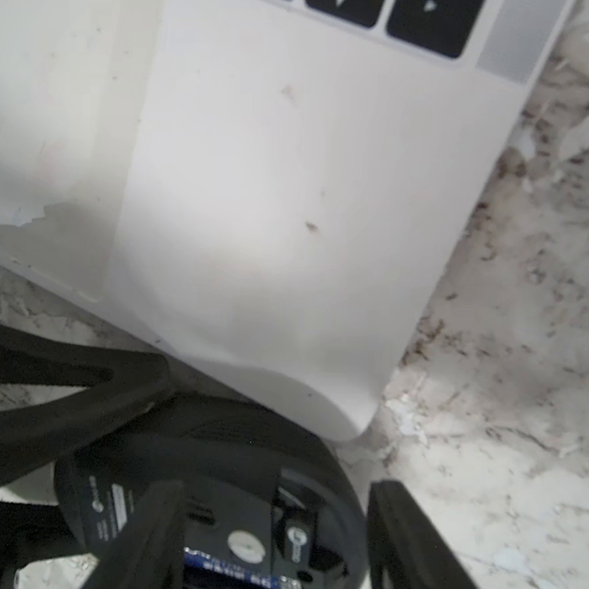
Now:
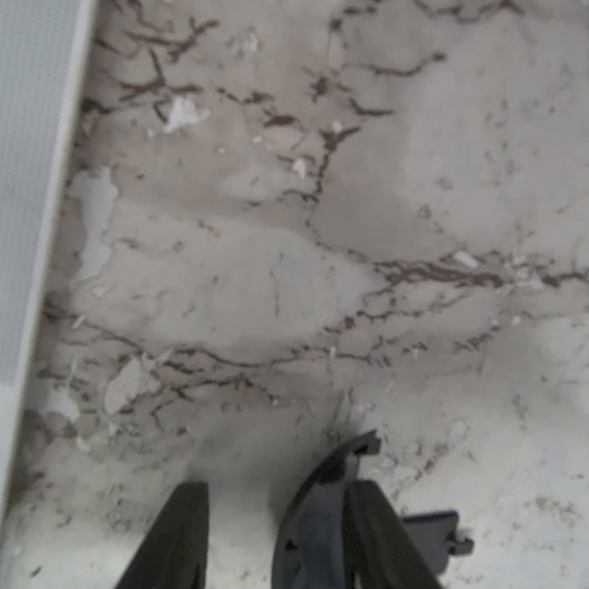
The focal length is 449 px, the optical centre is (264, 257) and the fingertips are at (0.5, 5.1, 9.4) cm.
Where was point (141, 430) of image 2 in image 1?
[583, 183]
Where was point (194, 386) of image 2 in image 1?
out of view
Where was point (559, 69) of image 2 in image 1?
out of view
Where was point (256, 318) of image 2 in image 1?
out of view
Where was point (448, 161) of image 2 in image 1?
out of view
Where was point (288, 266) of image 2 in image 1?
out of view
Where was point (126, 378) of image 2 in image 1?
[586, 128]
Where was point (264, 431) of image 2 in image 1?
out of view
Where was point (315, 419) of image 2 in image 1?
out of view
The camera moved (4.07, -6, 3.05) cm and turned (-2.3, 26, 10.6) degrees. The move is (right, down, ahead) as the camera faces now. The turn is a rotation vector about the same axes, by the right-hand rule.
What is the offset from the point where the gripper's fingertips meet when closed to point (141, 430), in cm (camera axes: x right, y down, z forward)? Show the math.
Match in image 1: (583, 183)
Lens distortion: small
With the camera's turn undone = (583, 183) rotated by (2.3, -26, -10.6) degrees = (324, 147)
Parallax in y = 147 − 430 = -283 px
Pixels from centre = 147 − 257 = -110 px
Depth = (focal length × move down − pixels from centre × move ahead) ÷ parallax = (449 × (-6) − (-110) × 3.05) ÷ (-283) = (-2694 − (-335.5)) ÷ (-283) = -2358.5 ÷ (-283) = 8.3 cm
Right of the camera ≈ -2.3 cm
Down from the camera ≈ 3.0 cm
From the fingertips = (right, down, depth) − fingertips = (-2.3, 3.0, 8.3) − (0.5, 5.1, 9.4) = (-2.8, -2.1, -1.1) cm
Between the fingers? no
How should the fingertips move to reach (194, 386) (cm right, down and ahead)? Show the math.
Match in image 1: out of view, so can't triangulate
Depth ≈ 8.8 cm
Right of the camera = (x − centre x) × depth ÷ focal length = (194 − 264) × 8.8 ÷ 449 = -1.4 cm
Down from the camera = (y − centre y) × depth ÷ focal length = (386 − 257) × 8.8 ÷ 449 = 2.5 cm
From the fingertips = (right, down, depth) − fingertips = (-1.4, 2.5, 8.8) − (0.5, 5.1, 9.4) = (-1.9, -2.6, -0.6) cm
Between the fingers? no
